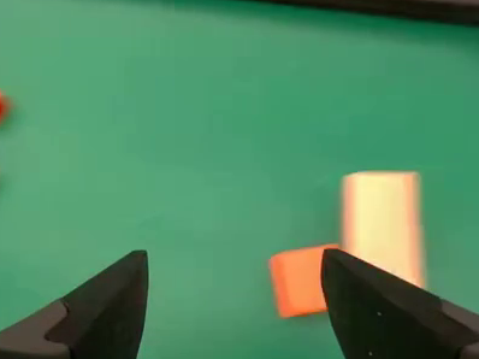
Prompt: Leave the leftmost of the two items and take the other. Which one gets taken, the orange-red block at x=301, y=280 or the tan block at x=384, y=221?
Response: the tan block

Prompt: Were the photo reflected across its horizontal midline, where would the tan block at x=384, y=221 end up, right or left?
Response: right

